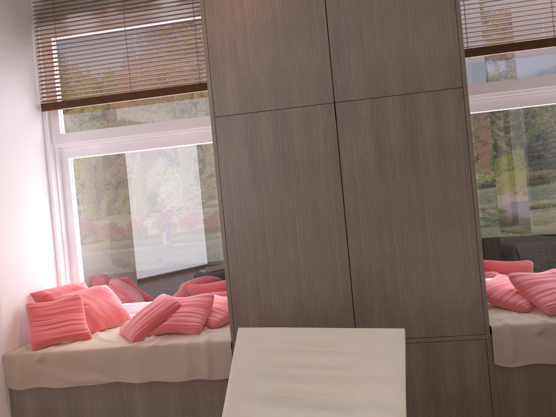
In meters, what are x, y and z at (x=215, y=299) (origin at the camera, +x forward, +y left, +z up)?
(3.33, 0.43, -0.63)

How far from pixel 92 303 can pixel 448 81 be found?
2.64 metres

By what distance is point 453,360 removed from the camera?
8.47 feet

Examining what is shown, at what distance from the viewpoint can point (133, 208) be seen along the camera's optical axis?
3.56 meters

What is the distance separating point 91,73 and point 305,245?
2.04 meters

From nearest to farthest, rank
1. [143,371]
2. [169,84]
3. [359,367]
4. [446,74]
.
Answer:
[359,367]
[446,74]
[143,371]
[169,84]

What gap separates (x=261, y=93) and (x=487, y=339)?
181cm

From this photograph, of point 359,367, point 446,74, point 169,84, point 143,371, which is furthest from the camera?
point 169,84

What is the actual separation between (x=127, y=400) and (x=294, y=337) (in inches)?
56.3

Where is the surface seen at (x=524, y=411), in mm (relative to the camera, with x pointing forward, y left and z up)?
(2538, -1298, -1072)

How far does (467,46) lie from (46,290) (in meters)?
3.21

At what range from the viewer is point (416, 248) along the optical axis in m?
2.60

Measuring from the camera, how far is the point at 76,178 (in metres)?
3.61

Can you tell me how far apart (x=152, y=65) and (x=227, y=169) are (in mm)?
1168

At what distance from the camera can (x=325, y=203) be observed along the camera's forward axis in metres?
2.66

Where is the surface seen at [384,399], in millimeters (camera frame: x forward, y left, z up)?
(1708, -378, -677)

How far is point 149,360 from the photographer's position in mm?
2780

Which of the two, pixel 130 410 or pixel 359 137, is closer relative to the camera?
pixel 359 137

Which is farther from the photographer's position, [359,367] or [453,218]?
[453,218]

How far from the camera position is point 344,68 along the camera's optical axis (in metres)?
2.63

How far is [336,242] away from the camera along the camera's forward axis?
2.65 m

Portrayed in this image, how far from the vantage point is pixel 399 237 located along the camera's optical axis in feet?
8.56

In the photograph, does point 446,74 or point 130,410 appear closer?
point 446,74
